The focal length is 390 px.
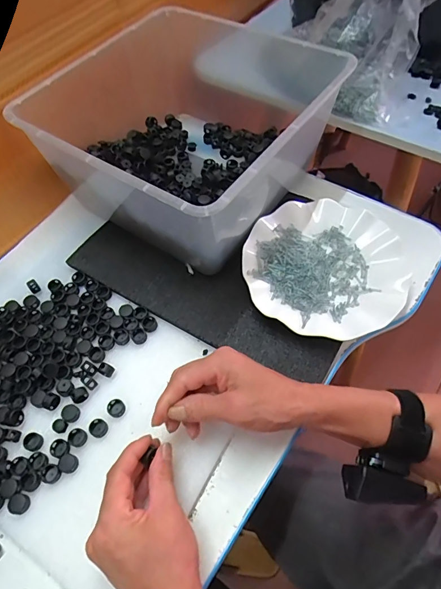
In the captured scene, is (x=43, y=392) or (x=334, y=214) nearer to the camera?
(x=43, y=392)

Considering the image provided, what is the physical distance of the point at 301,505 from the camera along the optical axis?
1.527 ft

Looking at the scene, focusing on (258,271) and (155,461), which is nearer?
(155,461)

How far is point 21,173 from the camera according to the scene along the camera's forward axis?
490 millimetres

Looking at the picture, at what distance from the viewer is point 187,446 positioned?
1.234ft

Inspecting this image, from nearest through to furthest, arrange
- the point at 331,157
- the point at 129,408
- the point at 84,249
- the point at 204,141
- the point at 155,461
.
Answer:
the point at 155,461 → the point at 129,408 → the point at 84,249 → the point at 204,141 → the point at 331,157

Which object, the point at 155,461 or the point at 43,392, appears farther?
the point at 43,392

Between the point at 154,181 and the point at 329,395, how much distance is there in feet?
1.16

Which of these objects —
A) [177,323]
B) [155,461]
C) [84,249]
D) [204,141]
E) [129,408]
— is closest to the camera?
[155,461]

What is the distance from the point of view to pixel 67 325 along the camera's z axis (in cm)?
44.7

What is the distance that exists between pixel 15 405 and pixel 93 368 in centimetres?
8.5

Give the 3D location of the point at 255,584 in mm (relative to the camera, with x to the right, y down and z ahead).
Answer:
(75, 629, 839)

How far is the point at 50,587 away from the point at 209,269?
0.34 m

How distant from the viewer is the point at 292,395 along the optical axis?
0.34 m

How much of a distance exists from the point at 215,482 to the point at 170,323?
173 mm

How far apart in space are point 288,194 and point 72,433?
404 mm

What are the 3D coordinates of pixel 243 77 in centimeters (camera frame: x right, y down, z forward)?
(3.3, -32.0, 57.4)

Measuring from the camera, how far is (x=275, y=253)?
0.46 meters

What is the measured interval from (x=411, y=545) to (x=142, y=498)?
11.49 inches

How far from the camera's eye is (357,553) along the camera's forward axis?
0.43 meters

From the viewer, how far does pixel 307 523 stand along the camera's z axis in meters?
0.46

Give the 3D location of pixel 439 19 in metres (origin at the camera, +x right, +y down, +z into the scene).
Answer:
(0.293, -0.368, 0.528)

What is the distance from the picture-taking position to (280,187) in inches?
21.49
